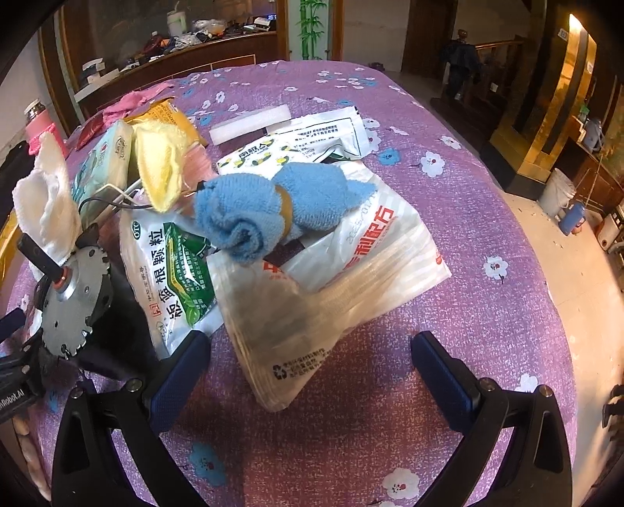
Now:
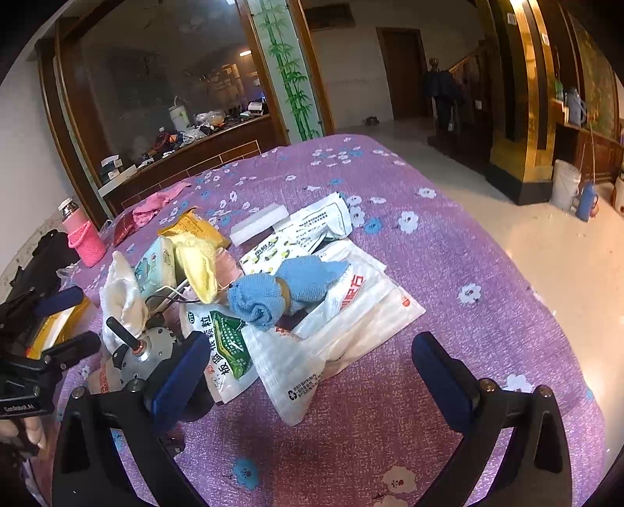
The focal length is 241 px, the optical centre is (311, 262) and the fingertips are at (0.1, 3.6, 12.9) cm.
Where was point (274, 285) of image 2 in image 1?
[271, 196]
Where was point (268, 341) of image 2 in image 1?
[250, 284]
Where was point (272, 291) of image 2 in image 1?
[267, 204]
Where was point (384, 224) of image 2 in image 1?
[403, 158]
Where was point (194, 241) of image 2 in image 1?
[161, 126]
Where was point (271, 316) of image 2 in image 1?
[263, 244]
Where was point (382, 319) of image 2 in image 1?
[409, 276]
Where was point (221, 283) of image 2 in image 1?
[188, 184]
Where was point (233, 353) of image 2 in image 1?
[189, 290]
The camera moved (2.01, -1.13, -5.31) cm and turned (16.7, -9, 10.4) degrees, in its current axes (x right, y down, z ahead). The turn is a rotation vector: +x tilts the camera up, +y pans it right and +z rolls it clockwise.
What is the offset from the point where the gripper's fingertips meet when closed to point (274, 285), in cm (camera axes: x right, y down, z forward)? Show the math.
In image 1: (271, 196)
Lens distortion: small
With the camera's turn undone = (271, 196) rotated by (-16.7, 9, -10.4) degrees = (305, 273)
Disparity in x = 305 - 274 = 31 px
Pixels from centre = 305 - 311 = -6 px
Depth = (focal length * move right - pixels from centre * move ahead) / disparity = (241 * 2.01 - (-6) * (-5.31)) / 31 = (484.41 - 31.86) / 31 = 452.55 / 31 = 14.6 cm
Right of the camera = (x - centre x) * depth / focal length = (274 - 311) * 14.6 / 241 = -2.2 cm
Down from the camera = (y - centre y) * depth / focal length = (285 - 262) * 14.6 / 241 = 1.4 cm
Offset = (right, down, depth) - fingertips = (-2.2, 1.4, 14.6) - (0.1, 3.6, 12.9) = (-2.3, -2.2, 1.7) cm
Between the fingers? no
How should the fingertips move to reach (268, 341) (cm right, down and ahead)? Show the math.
In image 1: (250, 284)
Lens distortion: small
With the camera's turn undone = (250, 284) rotated by (-16.7, 9, -10.4) degrees = (298, 365)
Disparity in x = 298 - 268 = 30 px
Pixels from centre = 298 - 311 = -13 px
Depth = (focal length * move right - pixels from centre * move ahead) / disparity = (241 * 2.01 - (-13) * (-5.31)) / 30 = (484.41 - 69.03) / 30 = 415.38 / 30 = 13.8 cm
Right of the camera ≈ -2.5 cm
Down from the camera ≈ 4.8 cm
Offset = (right, down, depth) - fingertips = (-2.5, 4.8, 13.8) - (0.1, 3.6, 12.9) = (-2.6, 1.2, 0.9) cm
Between the fingers? maybe
